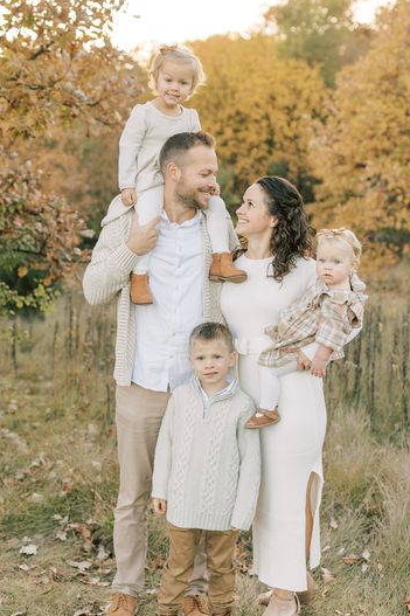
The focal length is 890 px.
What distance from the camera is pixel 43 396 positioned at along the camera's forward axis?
7.60 meters

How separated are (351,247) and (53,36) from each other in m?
2.68

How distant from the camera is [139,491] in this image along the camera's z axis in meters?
3.79

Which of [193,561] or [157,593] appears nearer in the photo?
[193,561]

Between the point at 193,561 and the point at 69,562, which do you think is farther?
the point at 69,562

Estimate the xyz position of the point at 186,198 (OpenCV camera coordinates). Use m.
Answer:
(-0.08, -0.45, 3.59)

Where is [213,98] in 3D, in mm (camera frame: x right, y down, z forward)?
(191, -4865, 20455)

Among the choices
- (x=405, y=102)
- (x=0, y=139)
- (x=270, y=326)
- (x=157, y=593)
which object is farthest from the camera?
(x=405, y=102)

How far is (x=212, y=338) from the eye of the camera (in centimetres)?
341

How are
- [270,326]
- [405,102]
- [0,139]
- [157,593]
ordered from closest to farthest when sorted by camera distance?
[270,326] → [157,593] → [0,139] → [405,102]

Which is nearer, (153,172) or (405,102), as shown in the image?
(153,172)

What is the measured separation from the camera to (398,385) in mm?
6251

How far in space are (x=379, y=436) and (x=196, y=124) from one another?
289 cm

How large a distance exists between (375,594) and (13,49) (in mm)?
3591

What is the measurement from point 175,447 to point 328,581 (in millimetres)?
1403

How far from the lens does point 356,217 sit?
1337 cm

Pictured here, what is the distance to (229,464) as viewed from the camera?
3.46 metres

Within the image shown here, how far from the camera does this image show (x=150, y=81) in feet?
12.6

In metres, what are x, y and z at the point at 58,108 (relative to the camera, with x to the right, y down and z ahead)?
(-0.85, -1.16, 5.09)

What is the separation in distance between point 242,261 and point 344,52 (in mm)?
20951

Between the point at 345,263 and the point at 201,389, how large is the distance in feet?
2.44

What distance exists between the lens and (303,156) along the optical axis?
19.9 m

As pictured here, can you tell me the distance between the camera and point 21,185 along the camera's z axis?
20.2 feet
